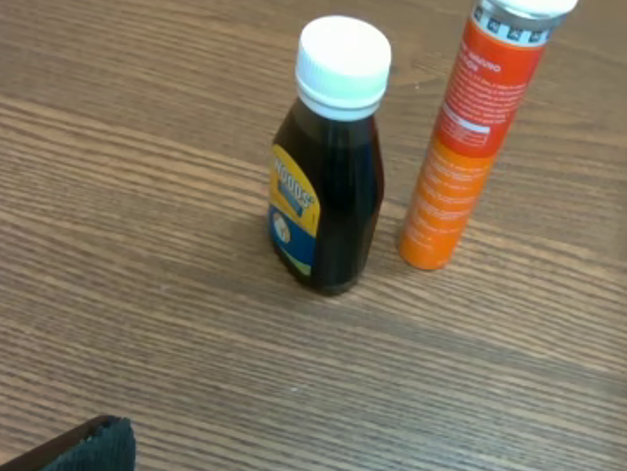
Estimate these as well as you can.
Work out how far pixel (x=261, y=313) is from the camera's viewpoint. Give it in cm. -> 24.5 centimeters
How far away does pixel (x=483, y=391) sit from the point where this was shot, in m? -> 0.228 meters
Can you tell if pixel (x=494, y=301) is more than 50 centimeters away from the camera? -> Nope
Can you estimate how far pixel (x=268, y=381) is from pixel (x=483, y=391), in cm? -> 8.9 centimeters
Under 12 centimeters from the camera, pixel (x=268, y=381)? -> Nope
